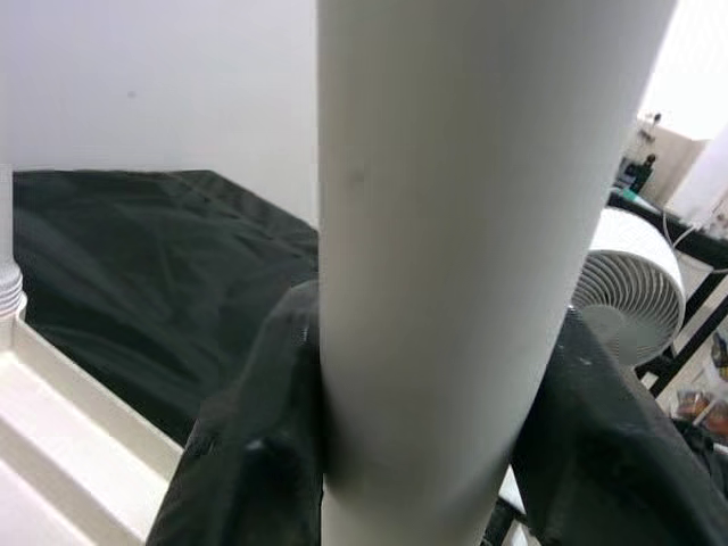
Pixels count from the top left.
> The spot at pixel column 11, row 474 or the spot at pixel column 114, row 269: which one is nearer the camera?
the spot at pixel column 11, row 474
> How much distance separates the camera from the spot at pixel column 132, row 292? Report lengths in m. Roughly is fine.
0.43 m
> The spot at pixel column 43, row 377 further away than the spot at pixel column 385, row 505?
yes
